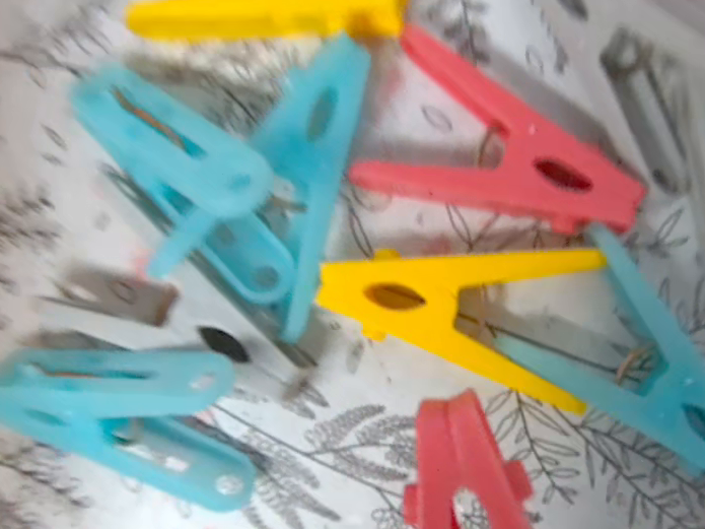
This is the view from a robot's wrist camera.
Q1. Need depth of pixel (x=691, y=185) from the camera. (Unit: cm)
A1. Roughly 13.0 centimeters

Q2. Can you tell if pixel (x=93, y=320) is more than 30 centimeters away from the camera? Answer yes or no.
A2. No

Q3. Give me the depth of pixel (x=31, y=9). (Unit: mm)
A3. Roughly 161 millimeters

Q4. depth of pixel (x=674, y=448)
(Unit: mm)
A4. Roughly 120 millimeters

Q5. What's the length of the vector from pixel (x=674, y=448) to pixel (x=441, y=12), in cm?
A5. Roughly 9.4 centimeters

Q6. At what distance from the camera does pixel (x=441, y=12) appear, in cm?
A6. Roughly 14.5 centimeters

